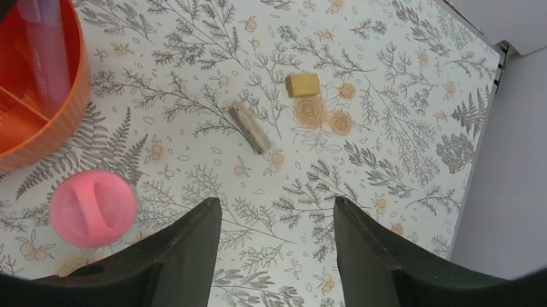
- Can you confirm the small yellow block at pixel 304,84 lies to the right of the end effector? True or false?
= true
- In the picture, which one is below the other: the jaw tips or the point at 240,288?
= the point at 240,288
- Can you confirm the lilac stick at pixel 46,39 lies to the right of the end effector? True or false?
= false
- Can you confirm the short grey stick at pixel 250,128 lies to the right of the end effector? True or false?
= false
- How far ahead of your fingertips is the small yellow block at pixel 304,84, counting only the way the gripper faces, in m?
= 0.218
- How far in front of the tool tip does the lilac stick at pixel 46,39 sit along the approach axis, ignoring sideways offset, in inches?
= 4.7
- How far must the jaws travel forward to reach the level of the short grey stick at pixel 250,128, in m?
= 0.158
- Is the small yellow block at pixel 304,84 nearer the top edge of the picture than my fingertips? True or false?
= true
